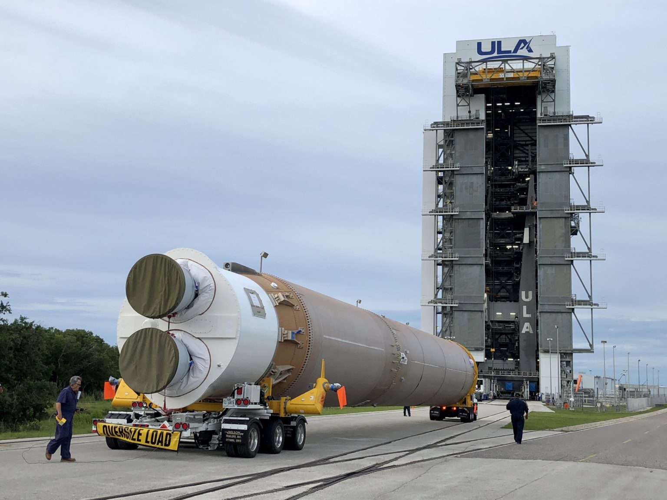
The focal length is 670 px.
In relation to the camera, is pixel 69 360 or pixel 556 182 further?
pixel 556 182

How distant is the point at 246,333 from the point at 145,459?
3.20 meters

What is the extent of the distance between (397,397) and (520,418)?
4.42 metres

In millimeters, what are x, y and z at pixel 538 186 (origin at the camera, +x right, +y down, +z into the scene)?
(23673, -7305, 77375)

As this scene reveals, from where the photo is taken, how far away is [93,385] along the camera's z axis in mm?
52312

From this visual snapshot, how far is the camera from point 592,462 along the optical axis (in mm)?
15977

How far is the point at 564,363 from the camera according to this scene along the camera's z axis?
7600cm

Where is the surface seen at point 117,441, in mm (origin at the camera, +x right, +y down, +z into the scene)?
(-4814, 4264, 14883)

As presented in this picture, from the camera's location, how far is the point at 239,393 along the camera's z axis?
46.6ft

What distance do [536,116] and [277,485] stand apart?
75507 mm

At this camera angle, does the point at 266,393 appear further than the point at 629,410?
No

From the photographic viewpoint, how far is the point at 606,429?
3228 centimetres

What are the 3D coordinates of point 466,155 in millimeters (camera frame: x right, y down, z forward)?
(15886, -11325, 79875)

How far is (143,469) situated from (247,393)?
9.58 feet

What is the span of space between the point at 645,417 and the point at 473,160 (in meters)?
36.9

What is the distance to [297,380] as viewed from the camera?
1595cm

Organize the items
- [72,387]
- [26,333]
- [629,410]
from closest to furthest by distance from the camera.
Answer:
[72,387] → [26,333] → [629,410]

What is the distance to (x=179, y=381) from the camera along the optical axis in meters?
14.1

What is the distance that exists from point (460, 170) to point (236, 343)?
226 feet

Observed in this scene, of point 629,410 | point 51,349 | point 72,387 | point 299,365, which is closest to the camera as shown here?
point 72,387

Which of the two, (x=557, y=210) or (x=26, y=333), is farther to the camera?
(x=557, y=210)

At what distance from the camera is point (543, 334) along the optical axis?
75.7 meters

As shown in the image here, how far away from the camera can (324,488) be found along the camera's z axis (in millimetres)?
10680
